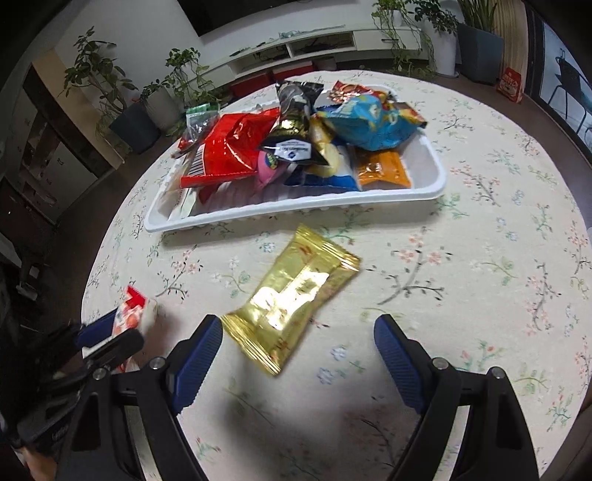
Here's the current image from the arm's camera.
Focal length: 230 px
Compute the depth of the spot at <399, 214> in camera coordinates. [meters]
0.15 meters

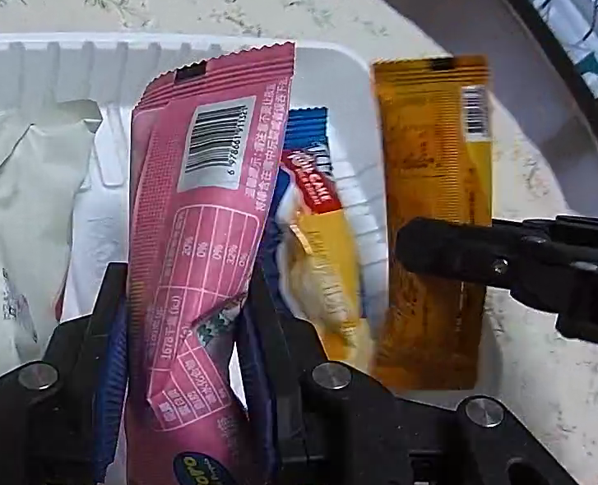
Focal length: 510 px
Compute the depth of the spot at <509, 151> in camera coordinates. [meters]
0.37 meters

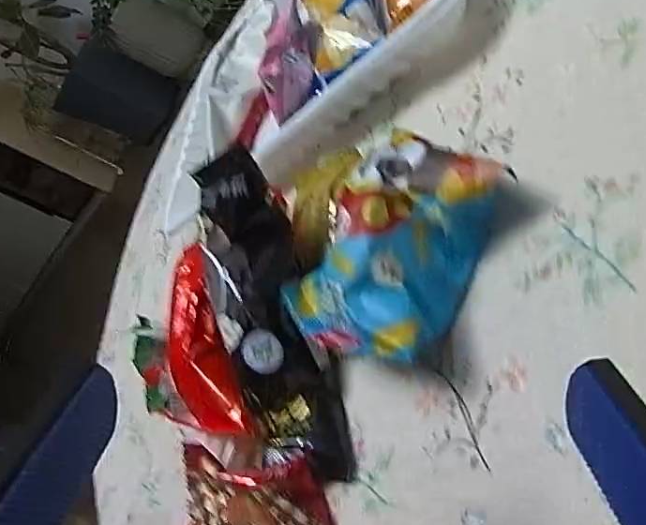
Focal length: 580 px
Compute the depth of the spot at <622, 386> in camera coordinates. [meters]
0.09 meters

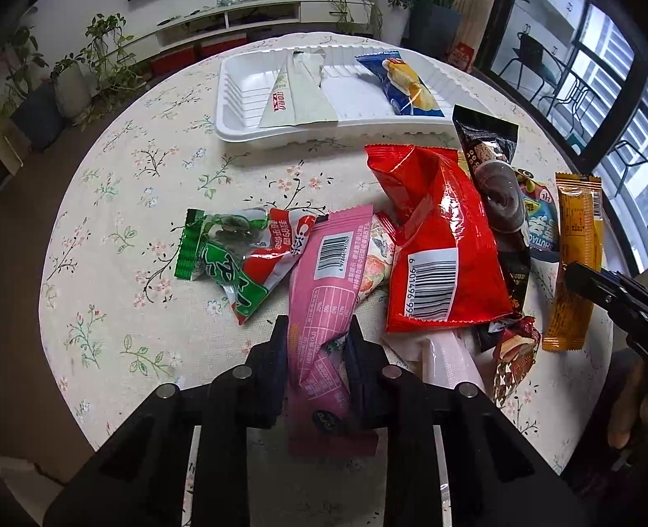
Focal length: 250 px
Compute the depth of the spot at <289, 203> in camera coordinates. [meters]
0.14 meters

